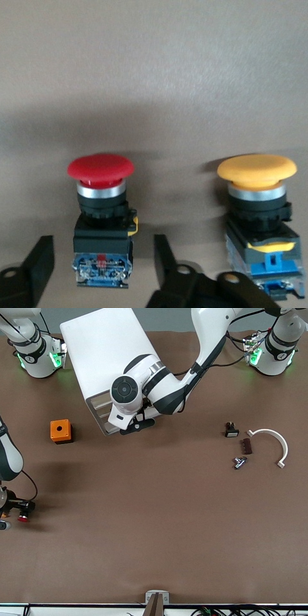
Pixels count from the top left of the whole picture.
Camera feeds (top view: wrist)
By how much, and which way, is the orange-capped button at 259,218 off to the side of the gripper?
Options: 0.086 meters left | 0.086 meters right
0.086 meters right
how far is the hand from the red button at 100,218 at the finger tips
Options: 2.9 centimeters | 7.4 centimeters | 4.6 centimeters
2.9 centimeters
